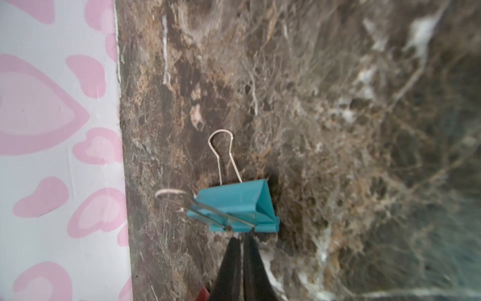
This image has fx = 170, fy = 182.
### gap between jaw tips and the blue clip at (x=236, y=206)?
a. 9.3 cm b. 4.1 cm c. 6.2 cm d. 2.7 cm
d

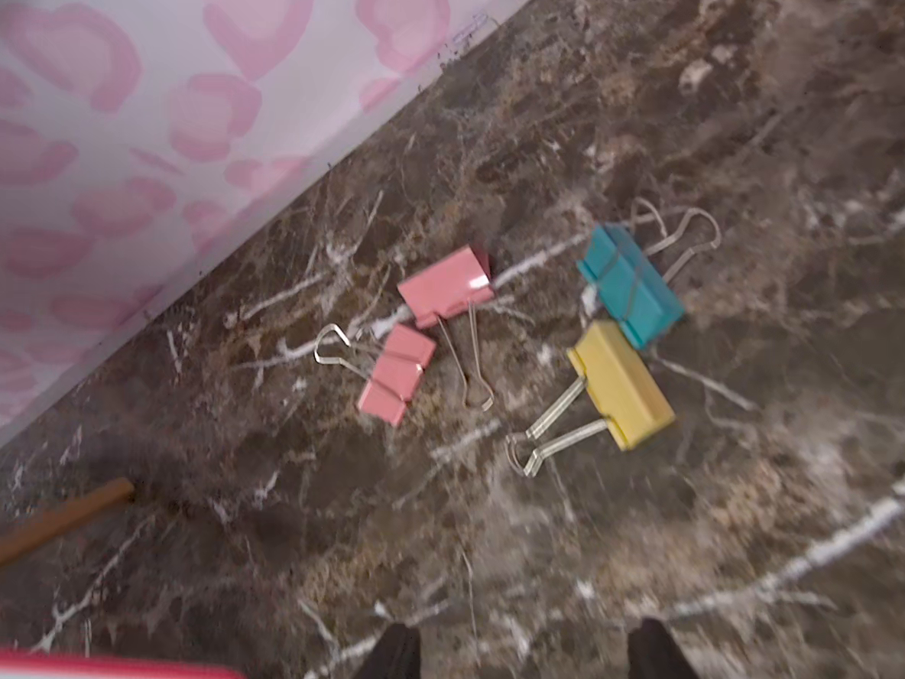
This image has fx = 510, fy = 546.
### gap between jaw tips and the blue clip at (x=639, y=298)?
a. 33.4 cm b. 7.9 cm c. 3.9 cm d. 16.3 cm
d

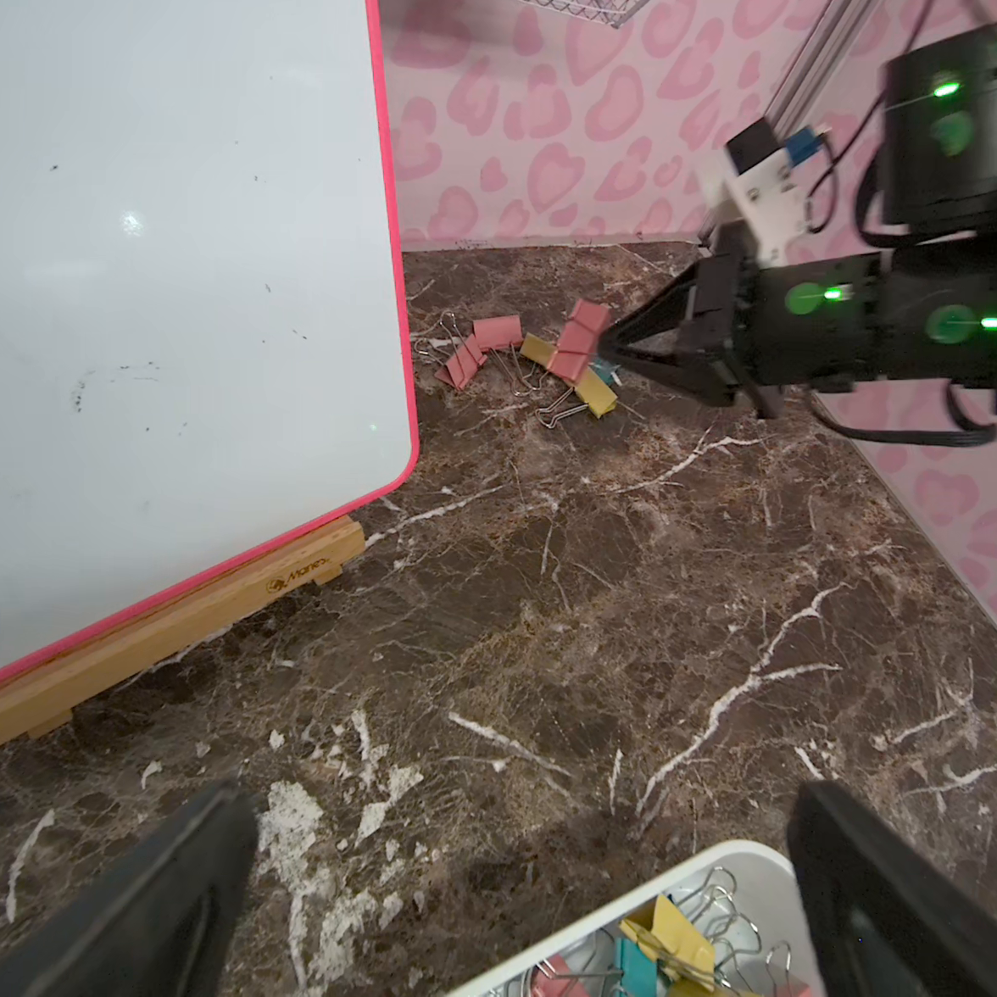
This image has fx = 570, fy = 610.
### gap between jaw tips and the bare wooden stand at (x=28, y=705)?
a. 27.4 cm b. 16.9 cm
a

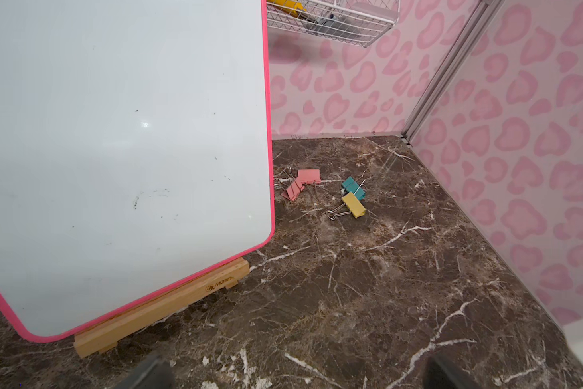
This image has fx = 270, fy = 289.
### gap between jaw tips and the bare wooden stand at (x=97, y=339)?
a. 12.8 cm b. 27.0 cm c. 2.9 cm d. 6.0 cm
b

